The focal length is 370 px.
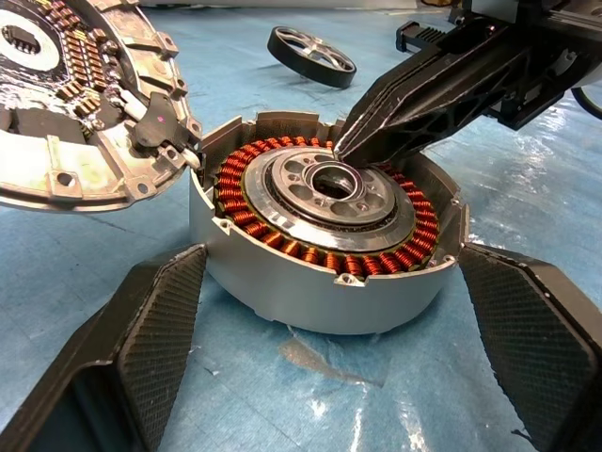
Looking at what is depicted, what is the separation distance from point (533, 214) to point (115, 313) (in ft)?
0.67

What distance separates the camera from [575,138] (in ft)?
0.98

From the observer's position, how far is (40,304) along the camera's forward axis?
101mm

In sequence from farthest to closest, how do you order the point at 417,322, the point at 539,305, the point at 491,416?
the point at 417,322
the point at 491,416
the point at 539,305

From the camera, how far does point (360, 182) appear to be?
0.410 feet

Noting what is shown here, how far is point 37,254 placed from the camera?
0.375ft

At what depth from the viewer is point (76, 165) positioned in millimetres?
80

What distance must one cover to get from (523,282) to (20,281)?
131 mm

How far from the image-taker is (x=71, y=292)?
0.348ft

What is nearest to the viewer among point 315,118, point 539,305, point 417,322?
point 539,305

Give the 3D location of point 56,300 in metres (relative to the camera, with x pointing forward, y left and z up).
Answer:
(0.103, 0.069, -0.020)

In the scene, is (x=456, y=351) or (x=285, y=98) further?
(x=285, y=98)

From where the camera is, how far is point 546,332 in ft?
0.21

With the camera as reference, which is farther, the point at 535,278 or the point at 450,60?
the point at 450,60

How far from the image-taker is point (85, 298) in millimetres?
105

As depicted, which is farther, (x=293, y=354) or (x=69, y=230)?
(x=69, y=230)

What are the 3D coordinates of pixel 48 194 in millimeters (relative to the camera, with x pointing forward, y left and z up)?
(71, 49, 7)

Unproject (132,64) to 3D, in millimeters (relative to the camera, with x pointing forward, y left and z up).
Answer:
(107, 50, 49)

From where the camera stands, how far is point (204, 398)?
0.292 ft

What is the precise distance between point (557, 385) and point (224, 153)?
117mm

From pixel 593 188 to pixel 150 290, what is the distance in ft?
0.90

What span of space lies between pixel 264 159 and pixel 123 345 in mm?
83

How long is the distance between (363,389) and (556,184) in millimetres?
208
